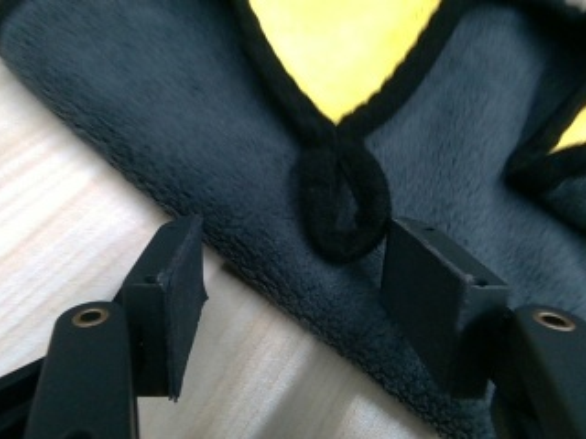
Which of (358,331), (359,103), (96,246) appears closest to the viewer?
(358,331)

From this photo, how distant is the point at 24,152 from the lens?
122 mm

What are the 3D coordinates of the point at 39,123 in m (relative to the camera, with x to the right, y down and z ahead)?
(-0.086, -0.033, 0.128)

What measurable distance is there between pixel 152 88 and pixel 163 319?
7.6cm

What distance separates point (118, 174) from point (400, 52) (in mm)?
114

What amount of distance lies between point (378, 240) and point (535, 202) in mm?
65

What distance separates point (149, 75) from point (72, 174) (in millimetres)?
40

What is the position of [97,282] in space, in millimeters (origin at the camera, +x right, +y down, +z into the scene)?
(-54, 18, 107)

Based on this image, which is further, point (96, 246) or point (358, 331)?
point (96, 246)

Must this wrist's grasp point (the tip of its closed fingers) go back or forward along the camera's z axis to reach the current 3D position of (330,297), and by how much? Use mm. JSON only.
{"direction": "back", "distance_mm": 20}

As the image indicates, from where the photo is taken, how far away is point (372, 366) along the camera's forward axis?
9.0 cm

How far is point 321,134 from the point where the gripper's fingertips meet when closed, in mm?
33

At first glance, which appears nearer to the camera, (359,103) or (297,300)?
(297,300)

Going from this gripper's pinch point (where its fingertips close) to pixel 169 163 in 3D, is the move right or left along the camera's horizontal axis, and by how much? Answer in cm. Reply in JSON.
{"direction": "left", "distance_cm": 3.2}

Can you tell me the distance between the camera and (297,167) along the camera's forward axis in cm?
11.2

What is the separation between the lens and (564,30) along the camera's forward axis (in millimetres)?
193

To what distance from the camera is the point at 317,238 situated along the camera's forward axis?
9.7cm

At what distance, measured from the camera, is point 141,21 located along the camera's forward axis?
0.422 feet

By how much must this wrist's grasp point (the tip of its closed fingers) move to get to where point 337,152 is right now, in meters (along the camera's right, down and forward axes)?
(0.013, -0.027, 0.001)

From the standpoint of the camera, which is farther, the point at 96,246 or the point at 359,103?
the point at 359,103

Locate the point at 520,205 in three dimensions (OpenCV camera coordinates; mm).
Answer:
(70, -4, 129)

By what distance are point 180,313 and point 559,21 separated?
0.216 m

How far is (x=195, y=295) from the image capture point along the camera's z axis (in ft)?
0.278

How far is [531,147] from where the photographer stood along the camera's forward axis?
139mm

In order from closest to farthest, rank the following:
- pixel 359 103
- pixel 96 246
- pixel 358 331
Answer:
pixel 358 331 → pixel 96 246 → pixel 359 103

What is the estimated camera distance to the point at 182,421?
95 millimetres

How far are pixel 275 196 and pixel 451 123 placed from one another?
75 millimetres
